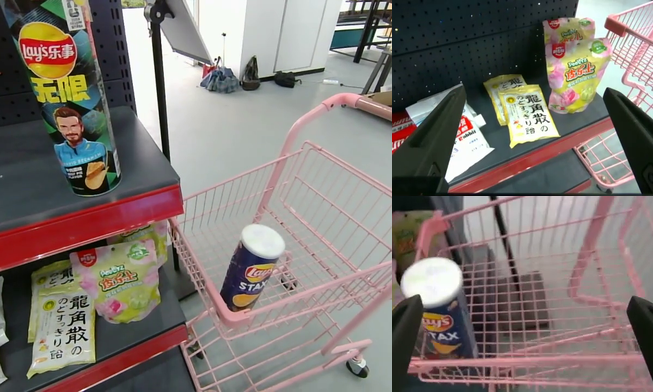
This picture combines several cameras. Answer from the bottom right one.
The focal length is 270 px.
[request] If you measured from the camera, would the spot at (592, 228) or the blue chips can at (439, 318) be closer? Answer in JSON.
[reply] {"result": "blue chips can at (439, 318)"}
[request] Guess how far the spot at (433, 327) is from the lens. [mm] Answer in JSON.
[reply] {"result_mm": 337}
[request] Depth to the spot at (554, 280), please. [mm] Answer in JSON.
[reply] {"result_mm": 1329}
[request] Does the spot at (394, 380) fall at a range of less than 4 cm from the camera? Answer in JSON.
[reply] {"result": false}
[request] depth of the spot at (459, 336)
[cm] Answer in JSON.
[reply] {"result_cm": 36.1}
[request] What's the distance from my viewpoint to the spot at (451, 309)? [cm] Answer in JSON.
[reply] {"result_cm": 31.0}
